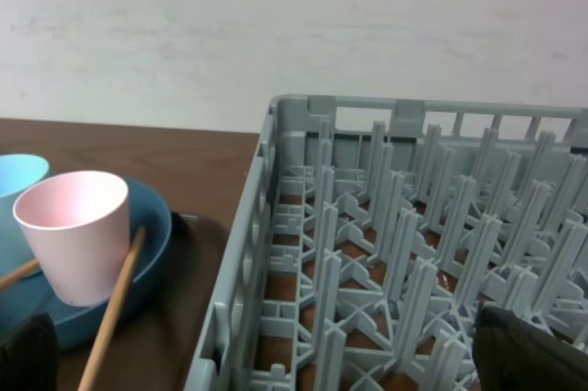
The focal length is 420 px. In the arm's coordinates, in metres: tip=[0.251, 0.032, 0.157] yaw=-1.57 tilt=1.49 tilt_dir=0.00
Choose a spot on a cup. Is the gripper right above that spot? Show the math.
Cup: at (73, 208)
Going straight down, the gripper lands: below the image
Error right in the image ≈ -0.145 m
Error up in the image ≈ 0.214 m
Image right, in the arm's axes = (cos(yaw), sin(yaw)) = (cos(-1.57), sin(-1.57)) = (0.001, -1.000)
Image up, in the arm's axes = (-sin(yaw), cos(yaw)) = (1.000, 0.001)
Move = error right × image right + error up × image up = -0.145 × (0.001, -1.000) + 0.214 × (1.000, 0.001) = (0.214, 0.145) m
Target = tip + move = (0.251, 0.032) + (0.214, 0.145) = (0.465, 0.177) m
Length of the move = √(0.214² + 0.145²) = 0.258 m
Lined up (within 0.02 m)? 0.258 ≥ 0.02, so no
